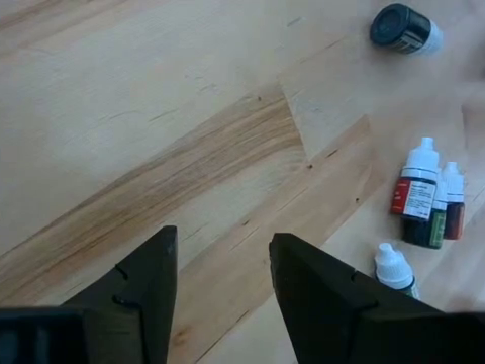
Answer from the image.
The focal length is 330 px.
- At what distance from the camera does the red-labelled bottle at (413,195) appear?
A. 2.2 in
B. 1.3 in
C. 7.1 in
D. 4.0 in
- C.
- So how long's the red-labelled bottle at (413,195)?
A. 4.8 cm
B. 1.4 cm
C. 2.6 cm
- A.
